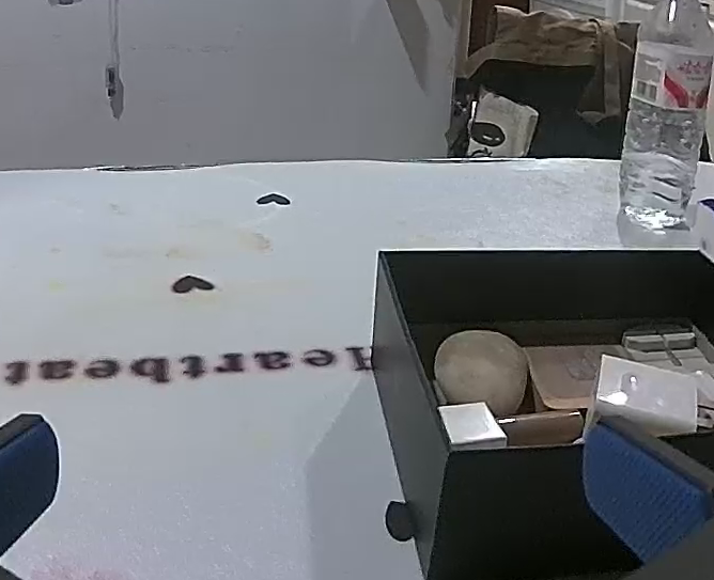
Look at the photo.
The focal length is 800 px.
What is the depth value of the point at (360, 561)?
0.31m from the camera.
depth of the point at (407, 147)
1.36m or so.
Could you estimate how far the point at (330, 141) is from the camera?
That's 1.32m.
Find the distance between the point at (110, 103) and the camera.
It's about 1.21m away.
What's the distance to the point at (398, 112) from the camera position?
It's about 1.33m away.
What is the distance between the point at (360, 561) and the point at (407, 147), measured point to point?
The distance is about 1.11m.
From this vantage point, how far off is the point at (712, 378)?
About 0.39m from the camera.
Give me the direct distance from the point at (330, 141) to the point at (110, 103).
About 0.37m.
